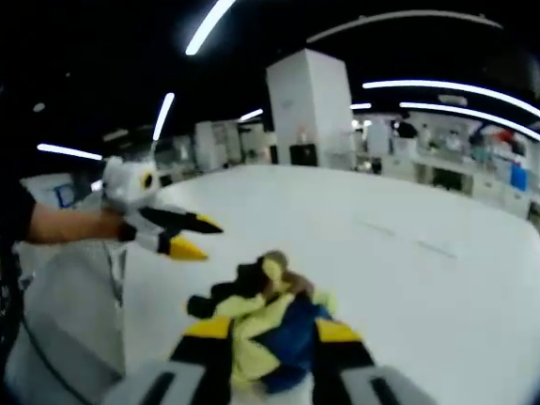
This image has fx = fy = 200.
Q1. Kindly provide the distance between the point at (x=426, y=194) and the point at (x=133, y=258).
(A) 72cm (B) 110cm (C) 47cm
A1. B

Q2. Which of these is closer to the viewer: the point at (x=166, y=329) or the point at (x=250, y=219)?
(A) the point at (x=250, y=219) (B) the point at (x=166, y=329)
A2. B

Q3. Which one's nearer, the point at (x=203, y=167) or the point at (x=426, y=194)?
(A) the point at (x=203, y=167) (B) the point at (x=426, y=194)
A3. B

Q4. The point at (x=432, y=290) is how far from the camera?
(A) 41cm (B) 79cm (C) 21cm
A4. C

